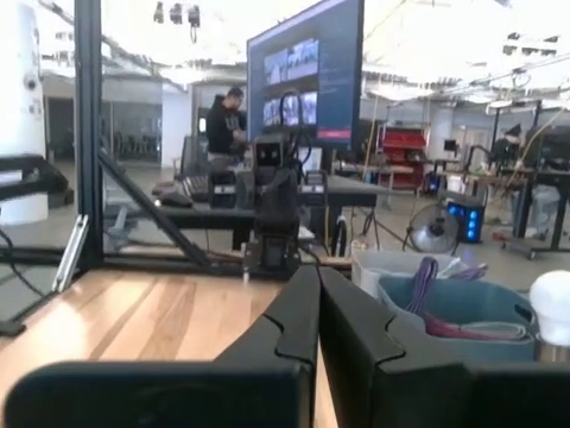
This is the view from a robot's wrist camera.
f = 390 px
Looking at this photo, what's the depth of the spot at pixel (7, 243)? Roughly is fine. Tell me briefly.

Roughly 0.8 metres.

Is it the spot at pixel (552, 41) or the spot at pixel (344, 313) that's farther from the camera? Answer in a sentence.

The spot at pixel (552, 41) is further away.

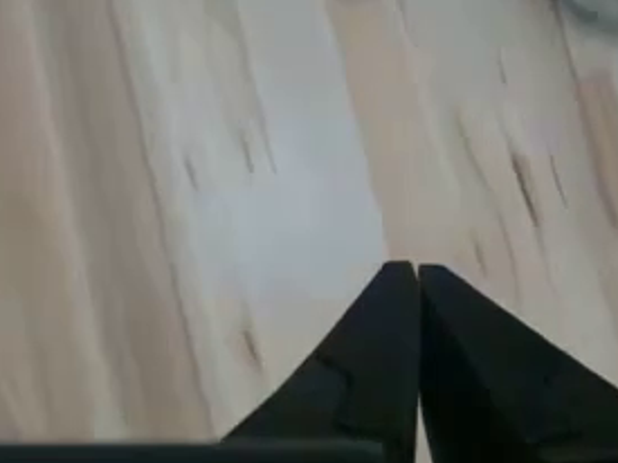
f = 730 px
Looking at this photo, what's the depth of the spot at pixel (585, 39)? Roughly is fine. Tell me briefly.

Roughly 0.4 metres.

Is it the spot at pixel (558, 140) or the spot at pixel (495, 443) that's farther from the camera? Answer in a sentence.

The spot at pixel (558, 140) is further away.

